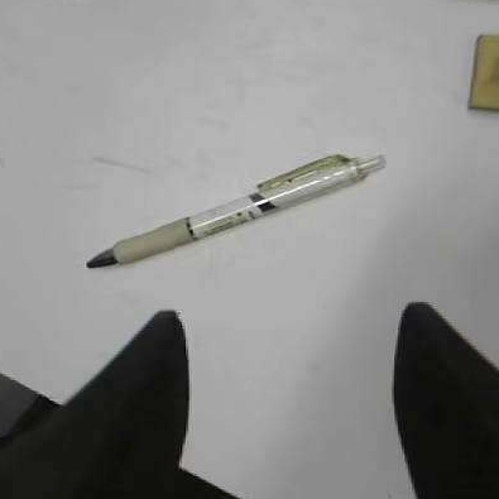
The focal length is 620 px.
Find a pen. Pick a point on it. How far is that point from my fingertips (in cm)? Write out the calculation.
Where the fingertips would meet: pixel (292, 355), depth ≈ 12.1 cm
Pen: pixel (235, 211), depth ≈ 28.0 cm
Ahead = object depth - fingertip depth = 28.0 - 12.1 = 15.9 cm
Right of the fingertips ≈ -2.7 cm
Down from the fingertips ≈ -3.2 cm
Straight-line distance = √(ahead² + right² + down²) = √(15.9² + (-2.7)² + (-3.2)²) = 16.4 cm
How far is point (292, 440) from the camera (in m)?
0.292
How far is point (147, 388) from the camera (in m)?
0.092
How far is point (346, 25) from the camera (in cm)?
27.4
